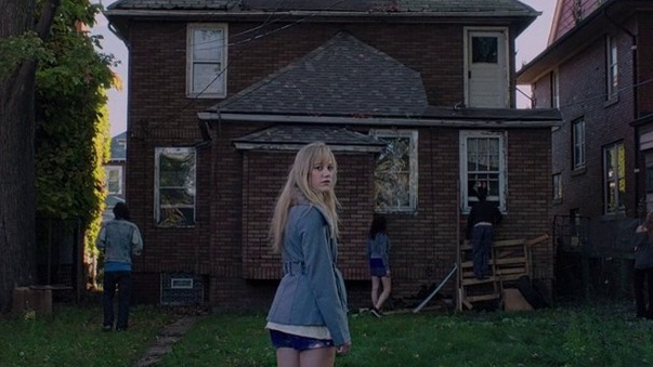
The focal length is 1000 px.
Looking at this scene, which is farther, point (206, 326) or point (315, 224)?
point (206, 326)

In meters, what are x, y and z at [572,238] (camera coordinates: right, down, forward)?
(5.72, 1.28, 23.19)

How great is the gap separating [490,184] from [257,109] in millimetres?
4561

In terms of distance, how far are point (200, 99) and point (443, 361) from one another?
490 inches

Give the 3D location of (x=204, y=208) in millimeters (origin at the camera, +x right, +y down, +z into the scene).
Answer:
(-2435, 495, 19835)

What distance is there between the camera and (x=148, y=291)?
66.0ft

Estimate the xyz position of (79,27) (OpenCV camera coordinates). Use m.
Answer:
(-5.97, -3.77, 24.05)

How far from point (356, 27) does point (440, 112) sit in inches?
133

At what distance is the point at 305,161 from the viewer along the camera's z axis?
15.9 feet

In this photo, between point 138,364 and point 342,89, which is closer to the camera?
point 138,364

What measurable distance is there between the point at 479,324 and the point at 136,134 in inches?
388

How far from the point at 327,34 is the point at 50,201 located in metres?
6.52

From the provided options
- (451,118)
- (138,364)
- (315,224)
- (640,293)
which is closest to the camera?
(315,224)

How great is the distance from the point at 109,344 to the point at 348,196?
645 cm

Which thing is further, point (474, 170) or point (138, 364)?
point (474, 170)

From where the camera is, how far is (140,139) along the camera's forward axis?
20238 millimetres

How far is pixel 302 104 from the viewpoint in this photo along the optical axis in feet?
58.8

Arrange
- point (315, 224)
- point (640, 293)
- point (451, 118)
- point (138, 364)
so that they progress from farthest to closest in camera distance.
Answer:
point (451, 118) > point (640, 293) > point (138, 364) > point (315, 224)

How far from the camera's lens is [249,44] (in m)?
20.5

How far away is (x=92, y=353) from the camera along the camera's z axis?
1055cm

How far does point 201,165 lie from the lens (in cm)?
1931

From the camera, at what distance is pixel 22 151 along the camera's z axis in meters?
16.1

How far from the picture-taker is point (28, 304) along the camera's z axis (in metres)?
15.2
